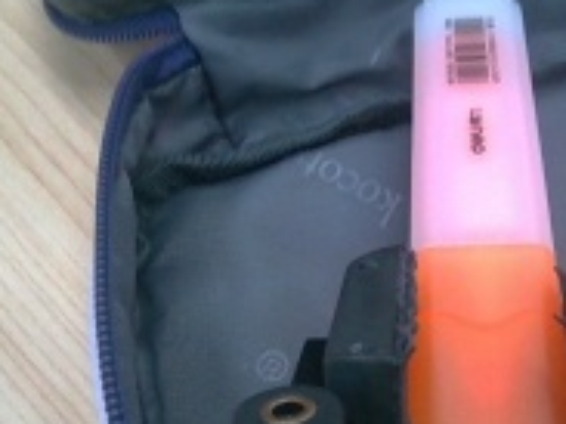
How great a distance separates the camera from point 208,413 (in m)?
0.126

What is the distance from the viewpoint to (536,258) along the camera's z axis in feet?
0.310

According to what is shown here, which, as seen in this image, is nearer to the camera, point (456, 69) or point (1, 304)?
point (456, 69)

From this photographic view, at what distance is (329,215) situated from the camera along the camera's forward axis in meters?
0.148

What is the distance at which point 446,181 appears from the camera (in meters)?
0.110

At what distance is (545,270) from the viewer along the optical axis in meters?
0.093

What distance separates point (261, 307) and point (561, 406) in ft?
0.226

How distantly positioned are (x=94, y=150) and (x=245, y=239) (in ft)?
0.185

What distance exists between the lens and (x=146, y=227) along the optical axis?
157mm

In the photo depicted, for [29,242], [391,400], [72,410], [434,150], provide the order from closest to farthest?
[391,400] → [434,150] → [72,410] → [29,242]

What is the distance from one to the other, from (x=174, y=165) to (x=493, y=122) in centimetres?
7.3

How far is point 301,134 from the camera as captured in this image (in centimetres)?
15.8

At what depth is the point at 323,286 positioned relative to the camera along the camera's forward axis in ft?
0.456

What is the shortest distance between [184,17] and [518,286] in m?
0.102

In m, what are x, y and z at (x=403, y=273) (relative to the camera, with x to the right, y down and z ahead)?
(0.017, 0.009, 0.092)

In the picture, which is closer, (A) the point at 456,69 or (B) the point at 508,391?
(B) the point at 508,391

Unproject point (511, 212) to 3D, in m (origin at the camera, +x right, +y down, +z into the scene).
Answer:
(0.036, 0.000, 0.102)

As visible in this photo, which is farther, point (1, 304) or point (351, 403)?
point (1, 304)

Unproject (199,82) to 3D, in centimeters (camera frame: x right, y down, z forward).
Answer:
(-1.8, -3.0, 16.4)

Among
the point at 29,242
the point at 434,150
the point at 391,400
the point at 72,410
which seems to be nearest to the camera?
the point at 391,400

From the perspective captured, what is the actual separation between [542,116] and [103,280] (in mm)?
103

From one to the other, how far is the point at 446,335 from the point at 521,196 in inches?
1.12

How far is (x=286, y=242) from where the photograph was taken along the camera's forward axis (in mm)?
146
